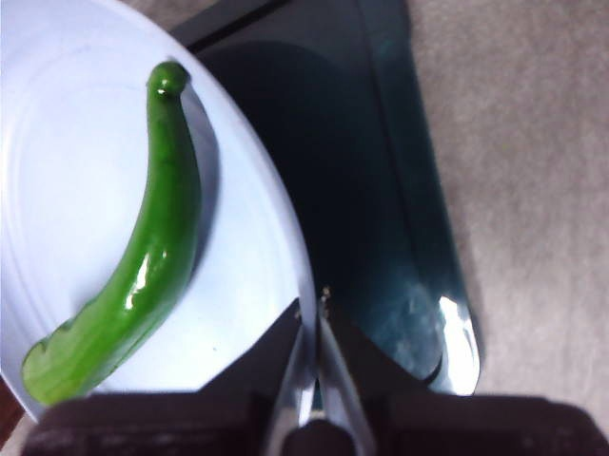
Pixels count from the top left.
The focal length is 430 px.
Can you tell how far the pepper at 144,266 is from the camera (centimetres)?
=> Approximately 15.0 cm
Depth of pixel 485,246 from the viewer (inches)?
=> Approximately 5.5 in
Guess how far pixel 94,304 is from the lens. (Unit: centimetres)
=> Approximately 16.6 cm
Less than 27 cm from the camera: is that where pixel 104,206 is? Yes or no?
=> Yes
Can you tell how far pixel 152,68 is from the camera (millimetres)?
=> Approximately 137 mm
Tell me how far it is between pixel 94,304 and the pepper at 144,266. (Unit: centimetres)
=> Approximately 3.4 cm
